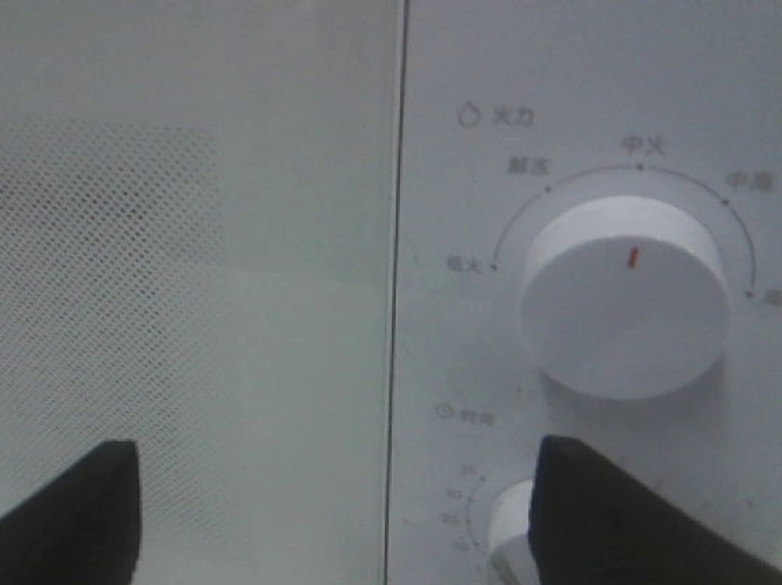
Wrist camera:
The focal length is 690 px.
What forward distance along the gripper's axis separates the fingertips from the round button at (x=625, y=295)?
1.6 centimetres
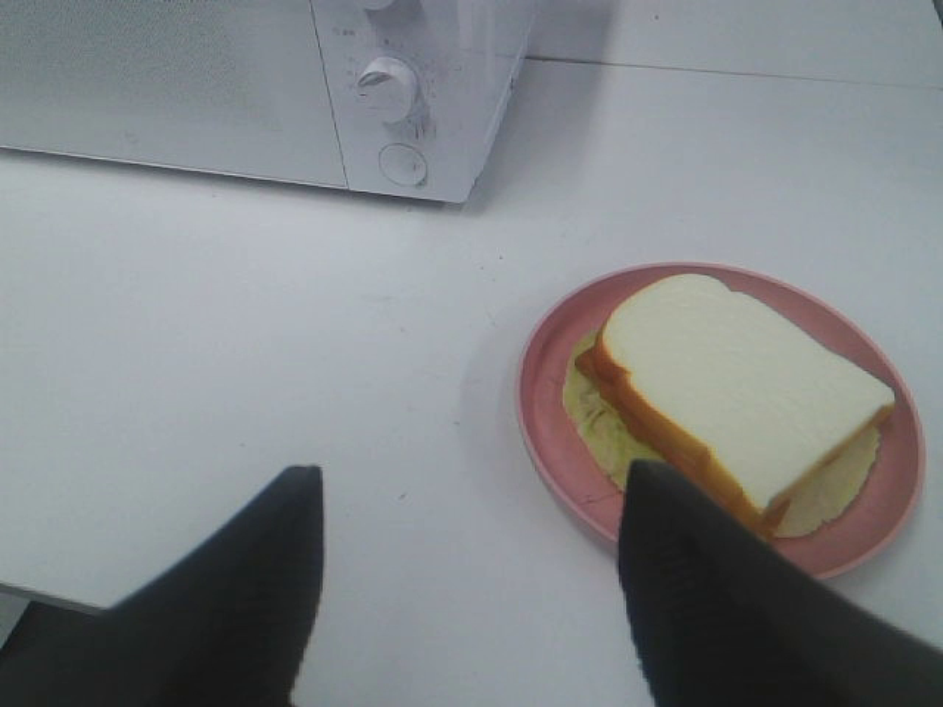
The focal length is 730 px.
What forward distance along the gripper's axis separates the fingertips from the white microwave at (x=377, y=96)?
38.8 centimetres
